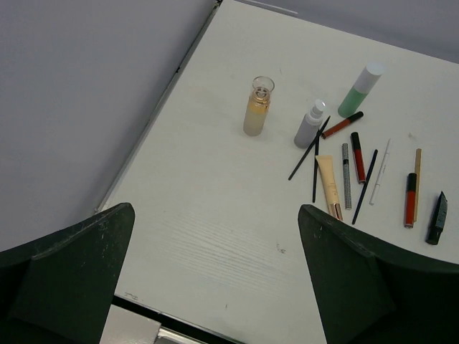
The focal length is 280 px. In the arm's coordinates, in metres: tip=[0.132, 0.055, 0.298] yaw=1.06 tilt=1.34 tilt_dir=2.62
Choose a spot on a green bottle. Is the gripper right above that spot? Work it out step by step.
Green bottle: pixel (358, 91)
Spot straight below the gripper: (211, 275)
Offset right in the picture ~ 0.249 m
Offset up in the picture ~ 0.302 m
Picture right, in the arm's axes = (cos(yaw), sin(yaw)) = (cos(1.06), sin(1.06)) = (0.489, 0.872)
Picture up, in the arm's axes = (-sin(yaw), cos(yaw)) = (-0.872, 0.489)
Move = offset right * picture right + offset up * picture up = 0.249 * (0.489, 0.872) + 0.302 * (-0.872, 0.489) = (-0.142, 0.365) m
Goal = tip + move = (0.132, 0.055) + (-0.142, 0.365) = (-0.010, 0.420) m
Distance to move = sqrt((-0.142)**2 + 0.365**2) = 0.392 m
Lined up (within 0.02 m)? 0.392 >= 0.02, so no
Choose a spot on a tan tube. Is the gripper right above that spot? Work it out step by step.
Tan tube: pixel (328, 186)
Spot straight below the gripper: (211, 275)
Offset right in the picture ~ 0.195 m
Offset up in the picture ~ 0.146 m
Picture right, in the arm's axes = (cos(yaw), sin(yaw)) = (cos(1.06), sin(1.06)) = (0.489, 0.872)
Picture up, in the arm's axes = (-sin(yaw), cos(yaw)) = (-0.872, 0.489)
Move = offset right * picture right + offset up * picture up = 0.195 * (0.489, 0.872) + 0.146 * (-0.872, 0.489) = (-0.032, 0.241) m
Goal = tip + move = (0.132, 0.055) + (-0.032, 0.241) = (0.100, 0.296) m
Distance to move = sqrt((-0.032)**2 + 0.241**2) = 0.243 m
Lined up (within 0.02 m)? 0.243 >= 0.02, so no
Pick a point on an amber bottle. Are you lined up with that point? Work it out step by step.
Amber bottle: pixel (257, 107)
Spot straight below the gripper: (211, 275)
Offset right in the picture ~ 0.065 m
Offset up in the picture ~ 0.248 m
Picture right, in the arm's axes = (cos(yaw), sin(yaw)) = (cos(1.06), sin(1.06)) = (0.489, 0.872)
Picture up, in the arm's axes = (-sin(yaw), cos(yaw)) = (-0.872, 0.489)
Move = offset right * picture right + offset up * picture up = 0.065 * (0.489, 0.872) + 0.248 * (-0.872, 0.489) = (-0.184, 0.178) m
Goal = tip + move = (0.132, 0.055) + (-0.184, 0.178) = (-0.052, 0.233) m
Distance to move = sqrt((-0.184)**2 + 0.178**2) = 0.256 m
Lined up (within 0.02 m)? 0.256 >= 0.02, so no
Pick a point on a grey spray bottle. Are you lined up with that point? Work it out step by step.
Grey spray bottle: pixel (309, 125)
Spot straight below the gripper: (211, 275)
Offset right in the picture ~ 0.152 m
Offset up in the picture ~ 0.226 m
Picture right, in the arm's axes = (cos(yaw), sin(yaw)) = (cos(1.06), sin(1.06)) = (0.489, 0.872)
Picture up, in the arm's axes = (-sin(yaw), cos(yaw)) = (-0.872, 0.489)
Move = offset right * picture right + offset up * picture up = 0.152 * (0.489, 0.872) + 0.226 * (-0.872, 0.489) = (-0.123, 0.243) m
Goal = tip + move = (0.132, 0.055) + (-0.123, 0.243) = (0.009, 0.298) m
Distance to move = sqrt((-0.123)**2 + 0.243**2) = 0.272 m
Lined up (within 0.02 m)? 0.272 >= 0.02, so no
